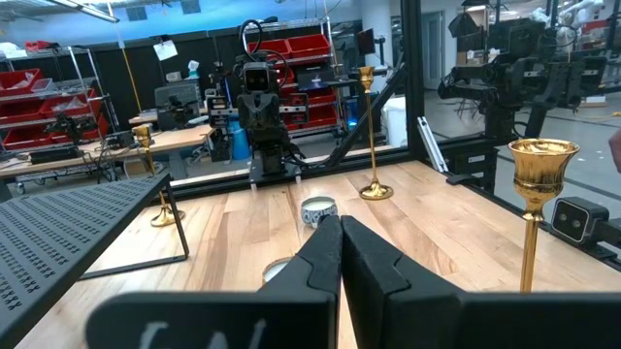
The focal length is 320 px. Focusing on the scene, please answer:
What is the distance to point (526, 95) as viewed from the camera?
2.248ft

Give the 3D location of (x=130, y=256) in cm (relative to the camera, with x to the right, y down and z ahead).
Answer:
(-30.3, 13.1, 51.7)

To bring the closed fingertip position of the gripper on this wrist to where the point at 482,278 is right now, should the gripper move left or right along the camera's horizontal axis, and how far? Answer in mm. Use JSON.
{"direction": "right", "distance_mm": 185}

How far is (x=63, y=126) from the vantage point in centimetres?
238.7

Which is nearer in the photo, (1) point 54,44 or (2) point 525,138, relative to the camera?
(2) point 525,138

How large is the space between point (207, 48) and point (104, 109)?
1.787 meters

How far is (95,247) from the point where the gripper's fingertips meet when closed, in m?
0.252

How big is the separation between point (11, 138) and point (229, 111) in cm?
571.4

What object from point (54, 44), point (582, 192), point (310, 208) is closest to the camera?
point (310, 208)

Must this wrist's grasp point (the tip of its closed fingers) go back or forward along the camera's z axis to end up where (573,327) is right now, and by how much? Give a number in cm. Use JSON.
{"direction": "back", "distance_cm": 7.4}

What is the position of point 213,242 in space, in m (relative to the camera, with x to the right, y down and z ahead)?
(-0.166, 0.109, 0.525)

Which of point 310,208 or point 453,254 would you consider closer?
point 453,254

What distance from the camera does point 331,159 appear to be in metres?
0.770

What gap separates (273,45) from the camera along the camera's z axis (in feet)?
14.972

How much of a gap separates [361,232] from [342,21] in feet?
16.563

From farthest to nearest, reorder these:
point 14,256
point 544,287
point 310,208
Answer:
point 310,208, point 544,287, point 14,256

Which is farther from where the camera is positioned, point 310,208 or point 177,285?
point 310,208

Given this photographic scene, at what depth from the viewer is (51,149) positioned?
6.327 ft

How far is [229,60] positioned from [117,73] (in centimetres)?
166.2

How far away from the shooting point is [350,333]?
1.011 feet

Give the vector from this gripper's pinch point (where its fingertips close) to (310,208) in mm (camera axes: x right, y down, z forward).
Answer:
(-15, 33, 418)

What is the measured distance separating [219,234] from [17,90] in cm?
559.8

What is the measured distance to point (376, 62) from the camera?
413.1 cm

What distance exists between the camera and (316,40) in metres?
4.540

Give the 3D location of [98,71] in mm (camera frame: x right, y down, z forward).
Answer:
(-3165, -1569, 4583)

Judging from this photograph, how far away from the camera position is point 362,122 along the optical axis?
752 millimetres

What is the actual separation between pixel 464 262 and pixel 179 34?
5166 millimetres
